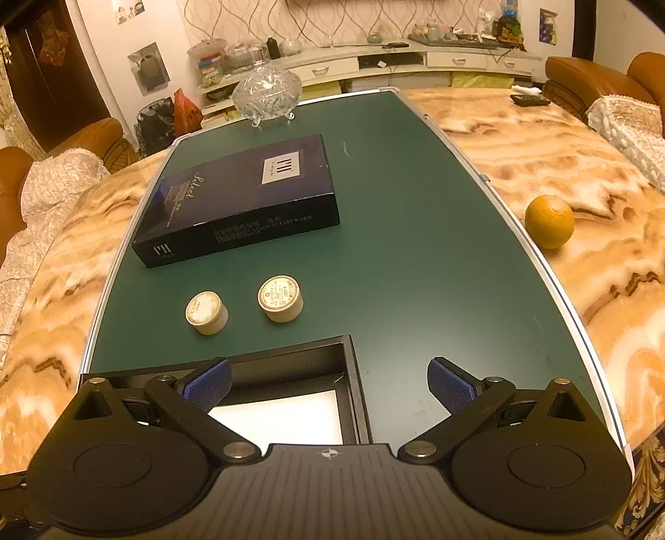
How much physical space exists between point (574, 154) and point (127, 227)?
0.850m

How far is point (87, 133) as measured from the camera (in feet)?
3.324

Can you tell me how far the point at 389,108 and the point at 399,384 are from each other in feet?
1.817

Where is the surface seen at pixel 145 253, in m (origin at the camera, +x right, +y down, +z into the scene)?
(-0.242, -0.043, 0.355)

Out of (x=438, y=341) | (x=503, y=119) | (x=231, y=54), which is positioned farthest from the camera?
(x=231, y=54)

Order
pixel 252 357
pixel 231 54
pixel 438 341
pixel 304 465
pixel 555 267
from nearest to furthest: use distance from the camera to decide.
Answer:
1. pixel 304 465
2. pixel 252 357
3. pixel 438 341
4. pixel 555 267
5. pixel 231 54

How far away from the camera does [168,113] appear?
5.343 feet

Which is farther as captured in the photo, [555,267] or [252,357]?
[555,267]

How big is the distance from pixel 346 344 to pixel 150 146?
2151 mm

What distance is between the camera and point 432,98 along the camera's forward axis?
0.616 metres

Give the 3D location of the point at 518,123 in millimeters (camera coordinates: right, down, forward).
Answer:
(410, -353, 513)

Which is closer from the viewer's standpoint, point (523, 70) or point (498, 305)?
point (498, 305)

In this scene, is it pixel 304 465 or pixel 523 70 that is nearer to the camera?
pixel 304 465

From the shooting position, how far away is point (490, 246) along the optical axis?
309 mm

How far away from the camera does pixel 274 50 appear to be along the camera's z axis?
5.102 ft

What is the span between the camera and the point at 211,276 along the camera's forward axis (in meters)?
0.348

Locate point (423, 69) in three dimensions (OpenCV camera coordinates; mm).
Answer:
(592, -1361, 1548)

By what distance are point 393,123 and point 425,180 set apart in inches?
7.79

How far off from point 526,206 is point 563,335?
0.676 ft

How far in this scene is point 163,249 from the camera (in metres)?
0.355

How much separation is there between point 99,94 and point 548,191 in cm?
260.3

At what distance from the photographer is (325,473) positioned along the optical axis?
0.050m

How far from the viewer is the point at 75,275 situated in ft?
1.427
